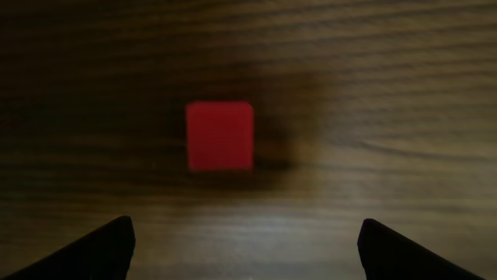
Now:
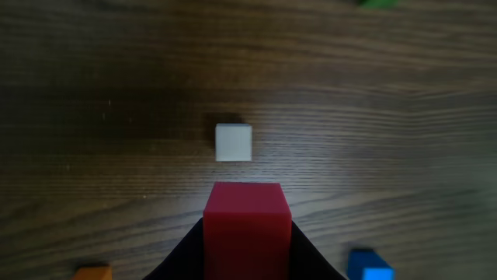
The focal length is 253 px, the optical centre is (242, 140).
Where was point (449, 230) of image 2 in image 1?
out of view
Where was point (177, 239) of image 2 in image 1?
on the gripper
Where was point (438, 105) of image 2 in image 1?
out of view
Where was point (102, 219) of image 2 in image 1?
out of view
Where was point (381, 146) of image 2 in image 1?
out of view
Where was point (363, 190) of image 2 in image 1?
out of view
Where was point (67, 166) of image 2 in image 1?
out of view
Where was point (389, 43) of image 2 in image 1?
out of view
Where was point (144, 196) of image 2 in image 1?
out of view
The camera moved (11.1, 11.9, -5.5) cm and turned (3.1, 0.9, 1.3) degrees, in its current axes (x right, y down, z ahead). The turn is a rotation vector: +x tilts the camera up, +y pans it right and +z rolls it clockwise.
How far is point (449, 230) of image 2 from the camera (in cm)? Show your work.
Match in image 1: out of view, so can't triangulate
Estimated depth ≈ 24.1 cm
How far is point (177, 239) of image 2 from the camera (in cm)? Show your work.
Match in image 1: it moves with the camera, so can't triangulate
Estimated depth ≈ 7.7 cm
